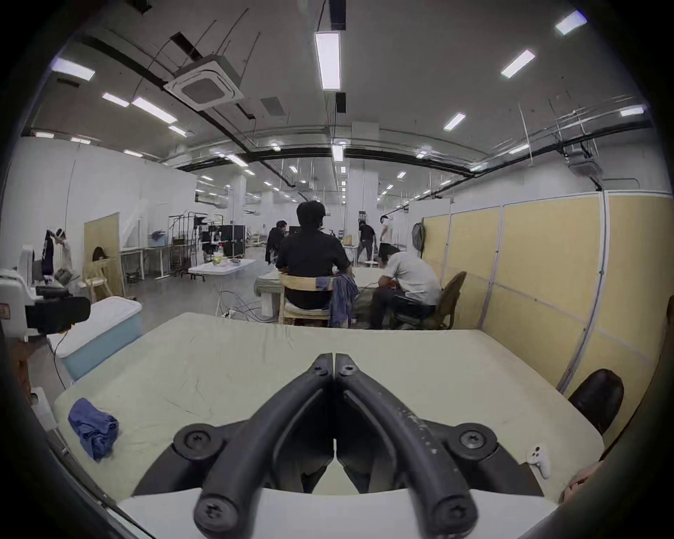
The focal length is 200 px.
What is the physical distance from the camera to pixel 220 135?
214.06 inches

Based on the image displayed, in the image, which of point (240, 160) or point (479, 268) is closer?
point (479, 268)

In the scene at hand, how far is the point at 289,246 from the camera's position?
1.371m

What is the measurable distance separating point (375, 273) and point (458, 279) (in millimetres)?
1516

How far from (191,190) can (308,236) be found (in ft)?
20.884

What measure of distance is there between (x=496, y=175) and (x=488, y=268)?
6.398 meters

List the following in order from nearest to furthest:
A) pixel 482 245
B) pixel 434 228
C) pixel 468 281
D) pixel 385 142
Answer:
1. pixel 482 245
2. pixel 468 281
3. pixel 434 228
4. pixel 385 142

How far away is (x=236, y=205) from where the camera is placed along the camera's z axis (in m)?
6.872

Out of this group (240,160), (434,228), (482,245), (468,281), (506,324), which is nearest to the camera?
(506,324)

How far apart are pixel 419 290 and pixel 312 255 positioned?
0.897 meters

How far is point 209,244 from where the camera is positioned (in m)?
5.419

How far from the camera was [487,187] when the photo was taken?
5.516 meters

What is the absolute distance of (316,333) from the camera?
40.65 inches

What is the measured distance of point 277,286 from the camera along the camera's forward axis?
6.941ft

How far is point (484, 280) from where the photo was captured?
58.22 inches

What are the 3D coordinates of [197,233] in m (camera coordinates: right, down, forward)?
(-4.133, -1.078, 4.891)

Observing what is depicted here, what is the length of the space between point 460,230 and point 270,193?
23.922ft

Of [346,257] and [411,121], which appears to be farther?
[411,121]

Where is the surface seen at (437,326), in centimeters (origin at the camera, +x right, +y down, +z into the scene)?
(84.6, 47.6, 149.9)

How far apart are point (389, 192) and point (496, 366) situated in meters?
7.859

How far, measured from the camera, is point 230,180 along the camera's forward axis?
6896mm

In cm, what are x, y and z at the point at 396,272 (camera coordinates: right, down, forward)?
(52.6, 2.2, 172.3)

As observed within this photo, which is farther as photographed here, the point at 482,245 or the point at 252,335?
the point at 482,245
